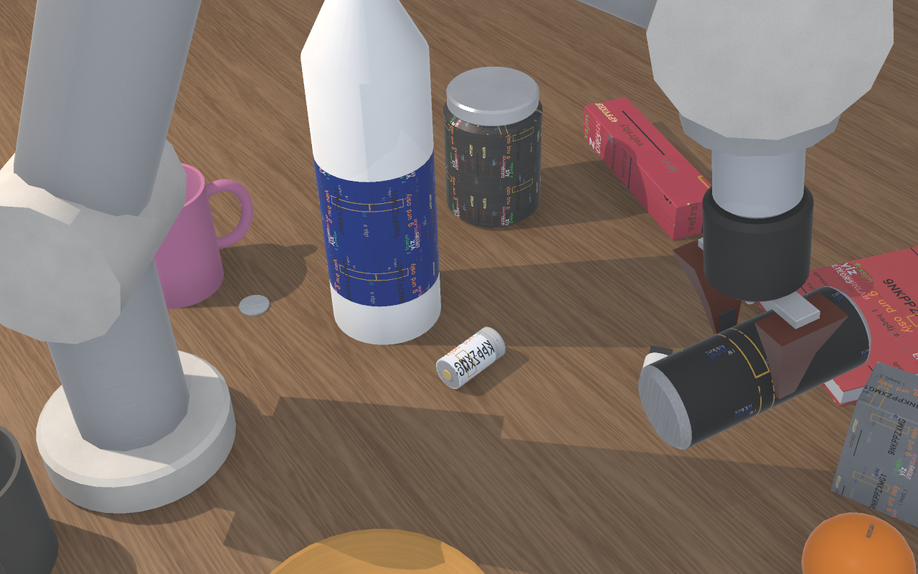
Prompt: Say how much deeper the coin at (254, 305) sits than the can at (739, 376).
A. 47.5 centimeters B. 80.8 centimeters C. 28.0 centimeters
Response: C

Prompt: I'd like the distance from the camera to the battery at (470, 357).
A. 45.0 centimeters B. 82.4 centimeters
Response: B

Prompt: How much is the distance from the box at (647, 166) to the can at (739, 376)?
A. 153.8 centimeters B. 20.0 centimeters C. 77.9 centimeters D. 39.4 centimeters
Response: D

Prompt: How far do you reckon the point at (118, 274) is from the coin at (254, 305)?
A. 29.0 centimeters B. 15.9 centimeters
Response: A

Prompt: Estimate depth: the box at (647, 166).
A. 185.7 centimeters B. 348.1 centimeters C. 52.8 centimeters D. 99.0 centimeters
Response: D

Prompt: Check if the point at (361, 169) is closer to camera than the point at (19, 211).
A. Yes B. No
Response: B

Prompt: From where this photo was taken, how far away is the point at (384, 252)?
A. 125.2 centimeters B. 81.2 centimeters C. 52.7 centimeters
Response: B

